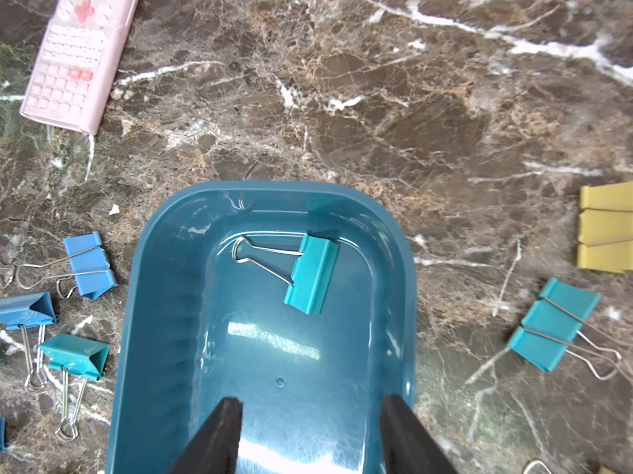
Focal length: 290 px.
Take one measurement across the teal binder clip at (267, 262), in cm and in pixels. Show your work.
Real span ≈ 8.2 cm
Edge pixels: (231, 252), (330, 280)
Span in pixels = √((330 - 231)² + (280 - 252)²) = 103 px
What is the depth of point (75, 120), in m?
0.259
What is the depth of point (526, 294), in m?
0.192
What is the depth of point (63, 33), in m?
0.271
